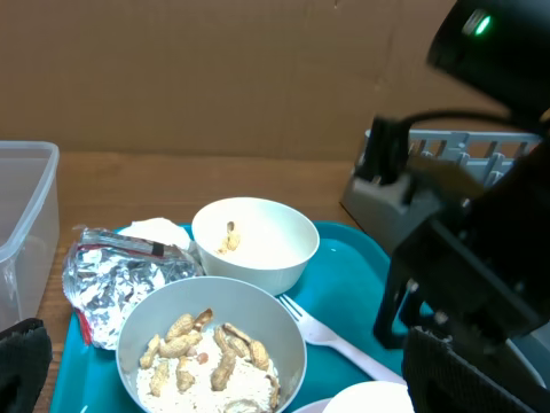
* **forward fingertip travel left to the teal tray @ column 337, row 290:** 215 millimetres
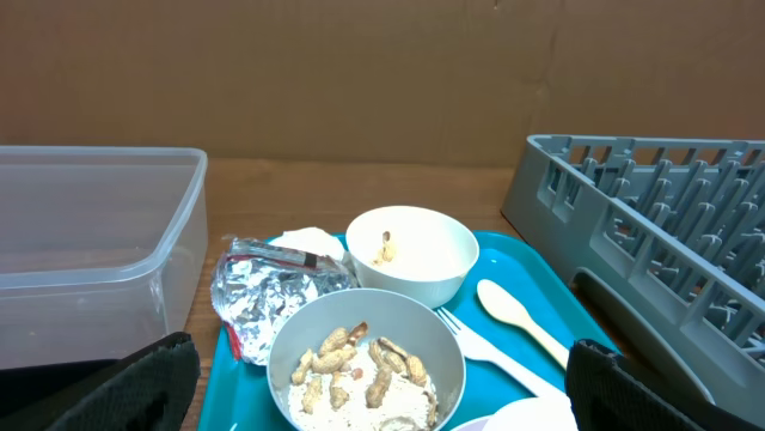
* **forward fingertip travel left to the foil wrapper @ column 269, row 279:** 169 millimetres
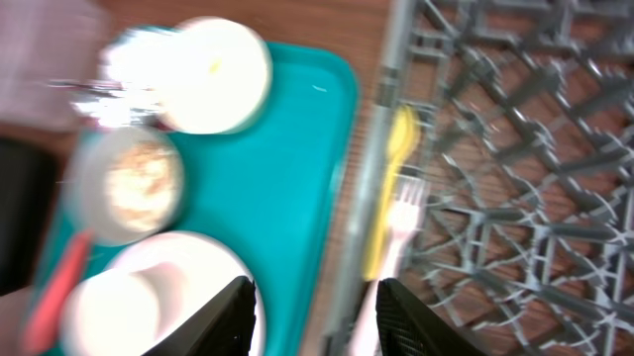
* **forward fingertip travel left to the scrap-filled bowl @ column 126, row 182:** 248 millimetres
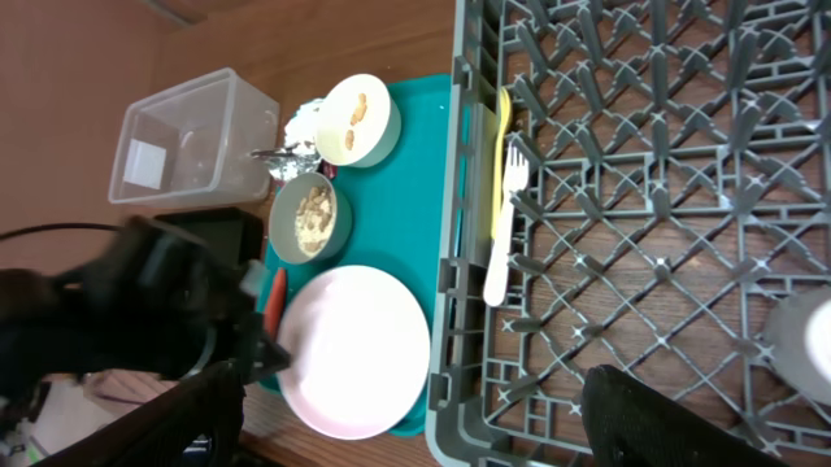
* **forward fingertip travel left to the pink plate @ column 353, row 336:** 335 millimetres
